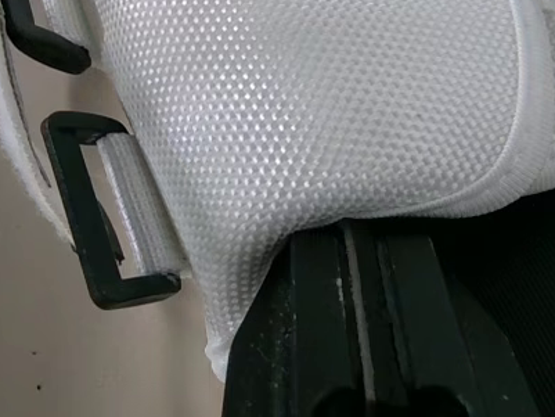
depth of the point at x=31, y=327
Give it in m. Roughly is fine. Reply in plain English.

The point at x=31, y=327 sits about 0.13m away.

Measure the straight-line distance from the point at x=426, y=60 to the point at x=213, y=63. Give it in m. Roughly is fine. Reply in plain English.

0.03m or so.

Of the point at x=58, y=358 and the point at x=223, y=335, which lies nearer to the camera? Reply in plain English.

The point at x=223, y=335 sits closer.

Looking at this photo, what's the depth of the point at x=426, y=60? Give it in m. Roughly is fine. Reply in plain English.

Looks like 0.08m.

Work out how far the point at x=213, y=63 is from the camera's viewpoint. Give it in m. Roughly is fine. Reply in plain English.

Roughly 0.08m.

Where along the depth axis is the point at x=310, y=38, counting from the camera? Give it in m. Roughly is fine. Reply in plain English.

Looks like 0.08m.

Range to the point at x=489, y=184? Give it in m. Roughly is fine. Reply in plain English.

It's roughly 0.08m from the lens.

